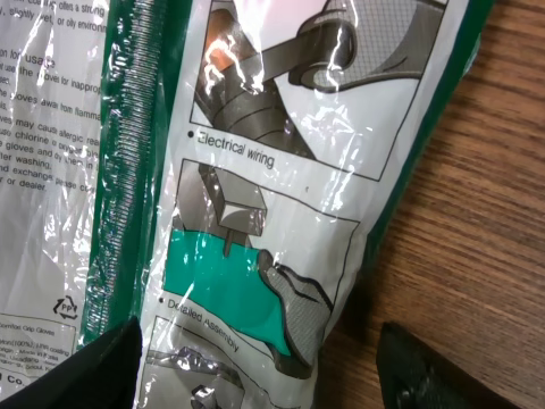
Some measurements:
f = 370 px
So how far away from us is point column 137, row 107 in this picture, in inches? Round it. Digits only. 4
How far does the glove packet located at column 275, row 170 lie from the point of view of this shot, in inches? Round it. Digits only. 3
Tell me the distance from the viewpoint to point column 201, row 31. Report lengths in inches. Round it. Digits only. 3
